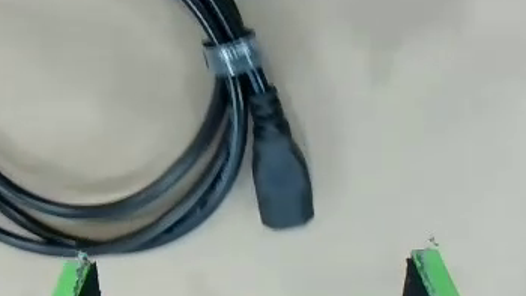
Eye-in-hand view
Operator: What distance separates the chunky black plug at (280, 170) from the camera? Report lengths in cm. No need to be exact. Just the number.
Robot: 21
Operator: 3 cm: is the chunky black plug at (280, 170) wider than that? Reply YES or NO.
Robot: NO
